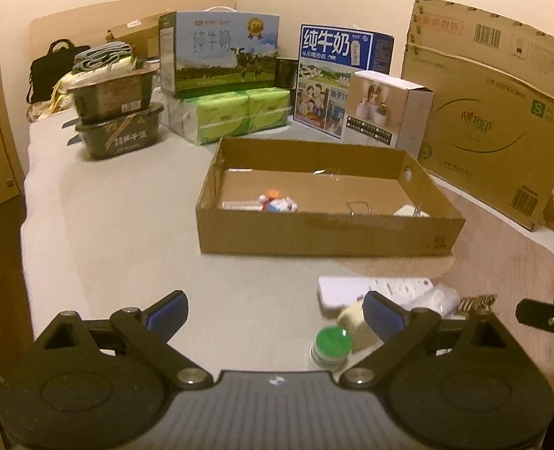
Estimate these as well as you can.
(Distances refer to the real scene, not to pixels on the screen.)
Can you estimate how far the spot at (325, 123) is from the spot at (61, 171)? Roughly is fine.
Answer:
626 millimeters
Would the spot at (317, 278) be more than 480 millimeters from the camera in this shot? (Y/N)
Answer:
N
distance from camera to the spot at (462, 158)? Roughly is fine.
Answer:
488 millimeters
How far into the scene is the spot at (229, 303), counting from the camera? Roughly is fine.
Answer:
271 millimeters
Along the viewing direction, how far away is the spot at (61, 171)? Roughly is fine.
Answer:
468 millimeters
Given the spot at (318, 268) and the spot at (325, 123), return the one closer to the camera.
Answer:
The spot at (318, 268)
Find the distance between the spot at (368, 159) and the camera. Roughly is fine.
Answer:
478 millimeters
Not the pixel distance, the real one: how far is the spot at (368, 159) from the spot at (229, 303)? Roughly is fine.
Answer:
351 millimeters
